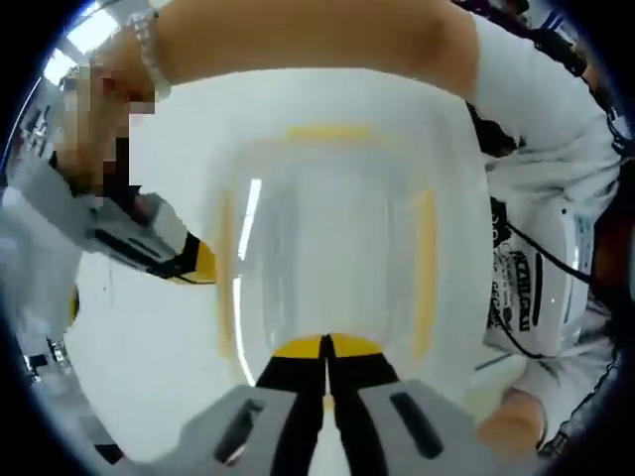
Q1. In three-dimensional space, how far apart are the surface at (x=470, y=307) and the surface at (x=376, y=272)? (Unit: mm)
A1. About 136mm

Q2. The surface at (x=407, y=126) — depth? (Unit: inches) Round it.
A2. About 8in

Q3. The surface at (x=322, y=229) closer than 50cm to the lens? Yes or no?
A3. Yes

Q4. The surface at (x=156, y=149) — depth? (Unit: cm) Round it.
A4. About 22cm

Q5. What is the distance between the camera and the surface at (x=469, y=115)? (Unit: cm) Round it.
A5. About 22cm

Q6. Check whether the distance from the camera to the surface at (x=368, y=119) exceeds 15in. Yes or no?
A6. No

